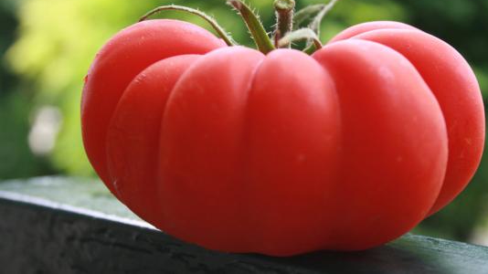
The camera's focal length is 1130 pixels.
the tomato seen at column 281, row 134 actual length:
10 centimetres
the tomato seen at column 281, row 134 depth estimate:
27 centimetres
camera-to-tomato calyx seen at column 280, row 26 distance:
31 centimetres
